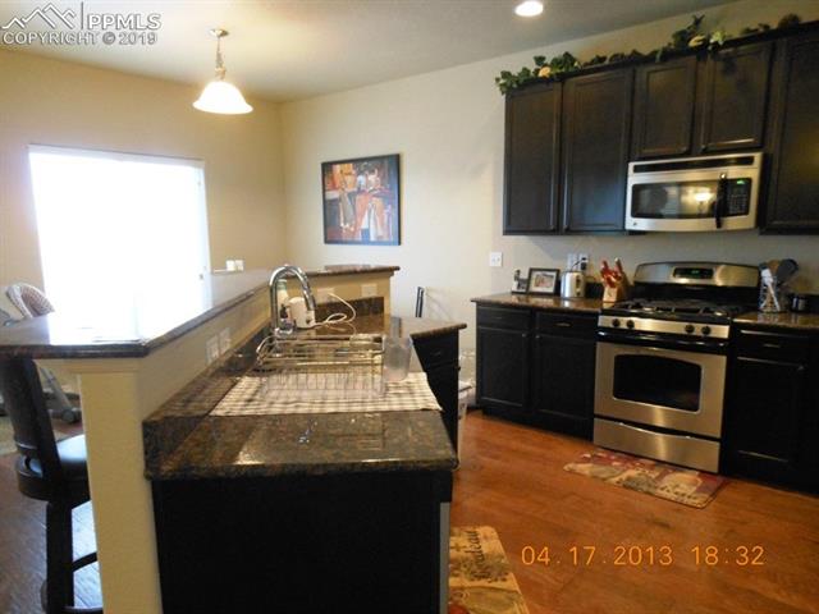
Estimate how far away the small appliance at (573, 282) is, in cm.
439.1
